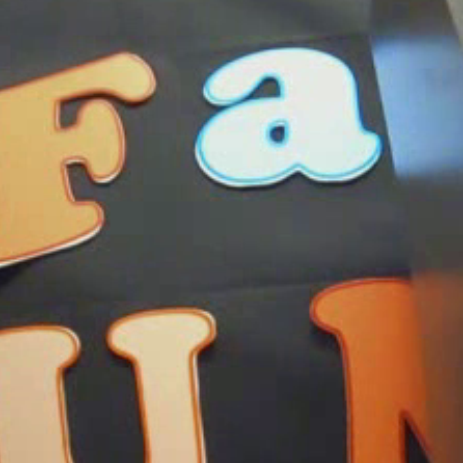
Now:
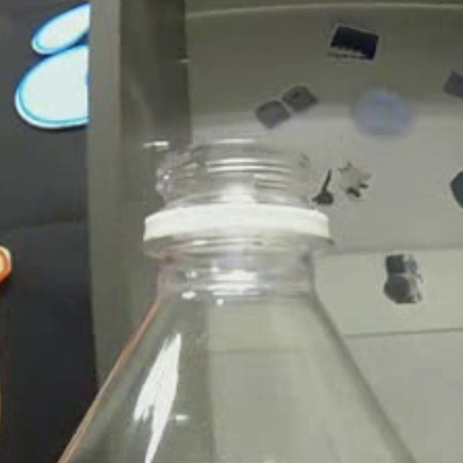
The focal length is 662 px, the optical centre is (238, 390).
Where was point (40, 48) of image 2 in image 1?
[213, 99]
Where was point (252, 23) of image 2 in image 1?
hidden
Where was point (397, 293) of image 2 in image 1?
out of view
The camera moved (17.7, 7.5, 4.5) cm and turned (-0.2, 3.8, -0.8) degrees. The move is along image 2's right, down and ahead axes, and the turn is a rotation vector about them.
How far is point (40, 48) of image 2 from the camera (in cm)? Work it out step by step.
Match in image 1: (213, 99)
Lens distortion: too large to triangulate
Depth ~ 70.0 cm
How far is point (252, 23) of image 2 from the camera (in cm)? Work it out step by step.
Match in image 1: hidden, so can't triangulate
Depth ~ 55.9 cm
